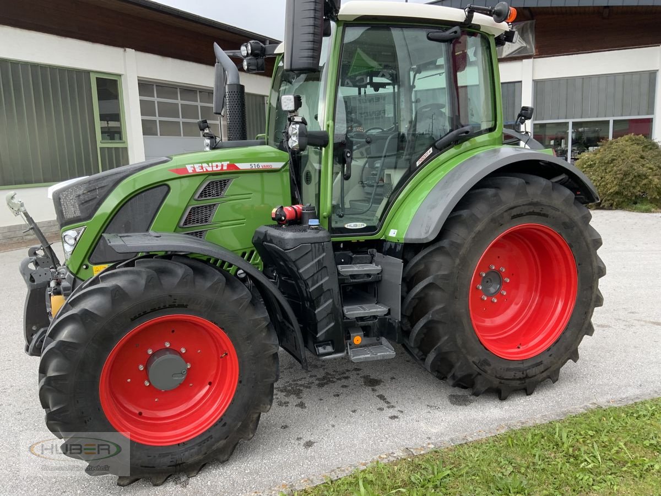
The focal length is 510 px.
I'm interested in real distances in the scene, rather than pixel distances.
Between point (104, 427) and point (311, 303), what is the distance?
1.16 meters

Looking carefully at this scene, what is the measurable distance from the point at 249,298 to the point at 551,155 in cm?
213

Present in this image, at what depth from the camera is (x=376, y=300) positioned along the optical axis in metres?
3.17

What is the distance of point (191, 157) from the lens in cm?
290

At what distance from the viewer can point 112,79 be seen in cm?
998

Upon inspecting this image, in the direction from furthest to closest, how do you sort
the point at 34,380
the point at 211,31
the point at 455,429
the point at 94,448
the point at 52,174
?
the point at 211,31 → the point at 52,174 → the point at 34,380 → the point at 455,429 → the point at 94,448

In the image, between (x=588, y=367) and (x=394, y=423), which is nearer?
(x=394, y=423)

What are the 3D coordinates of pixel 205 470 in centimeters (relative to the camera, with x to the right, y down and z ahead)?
(-62, 110, 252)

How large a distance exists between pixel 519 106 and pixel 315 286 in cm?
1394

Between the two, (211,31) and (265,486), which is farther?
(211,31)

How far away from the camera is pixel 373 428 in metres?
2.90

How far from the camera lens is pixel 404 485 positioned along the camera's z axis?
2.35 m

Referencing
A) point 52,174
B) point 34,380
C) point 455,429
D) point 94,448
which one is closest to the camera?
point 94,448

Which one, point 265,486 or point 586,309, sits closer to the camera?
point 265,486

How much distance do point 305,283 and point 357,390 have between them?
1.02 meters

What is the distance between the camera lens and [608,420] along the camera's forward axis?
2.82m

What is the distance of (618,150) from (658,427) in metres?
10.3

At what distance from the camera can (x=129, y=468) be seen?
232 cm

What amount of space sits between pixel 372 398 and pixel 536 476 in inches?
45.2

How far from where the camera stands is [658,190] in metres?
11.0

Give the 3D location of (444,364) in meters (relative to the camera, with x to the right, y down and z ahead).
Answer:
(0.67, 0.68, 3.01)

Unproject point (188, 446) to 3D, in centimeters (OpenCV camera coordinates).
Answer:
(-68, 95, 245)

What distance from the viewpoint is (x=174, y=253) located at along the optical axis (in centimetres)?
254
